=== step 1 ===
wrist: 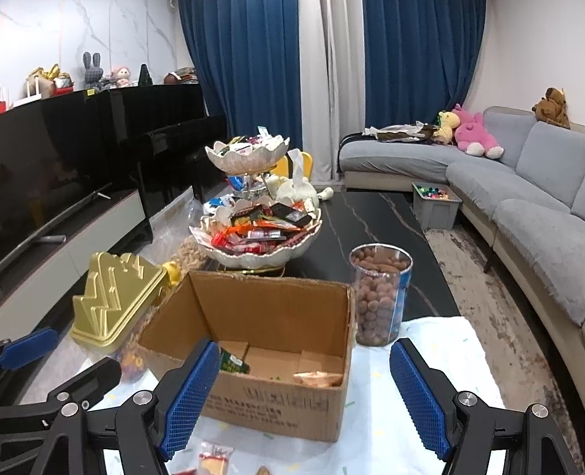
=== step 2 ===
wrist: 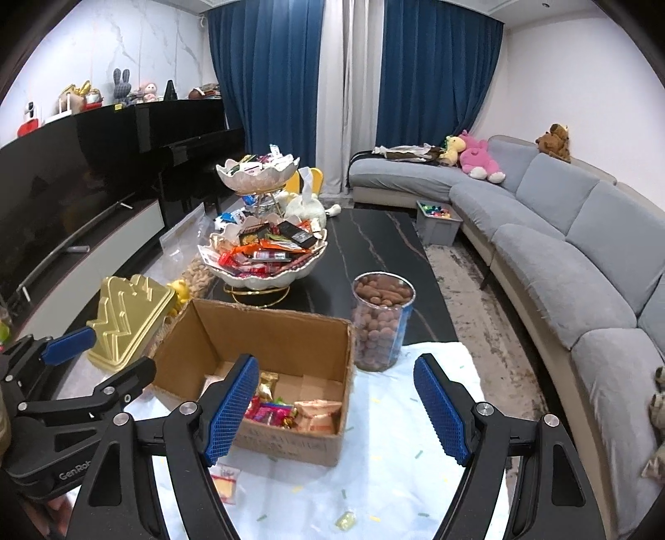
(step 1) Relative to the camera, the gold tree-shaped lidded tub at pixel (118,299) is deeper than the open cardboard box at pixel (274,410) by 13 centimeters.
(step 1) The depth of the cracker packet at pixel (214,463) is 25 centimeters.
